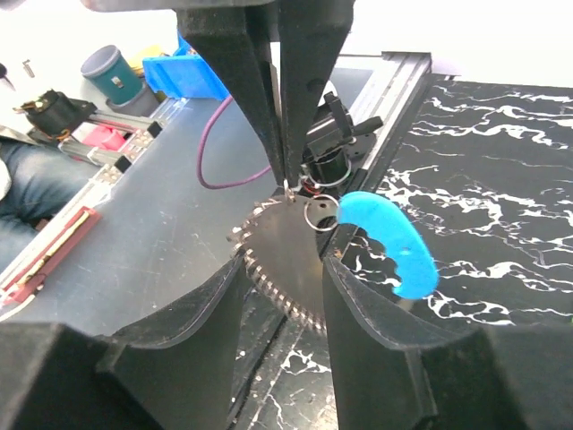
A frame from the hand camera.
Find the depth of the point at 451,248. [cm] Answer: about 42.2 cm
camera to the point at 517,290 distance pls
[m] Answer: about 0.372 m
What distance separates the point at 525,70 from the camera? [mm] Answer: about 544 mm
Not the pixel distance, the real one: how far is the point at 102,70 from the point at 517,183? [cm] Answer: about 208.5 cm
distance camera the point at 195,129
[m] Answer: about 0.762 m
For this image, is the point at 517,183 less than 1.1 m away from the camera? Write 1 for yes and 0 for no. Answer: 1
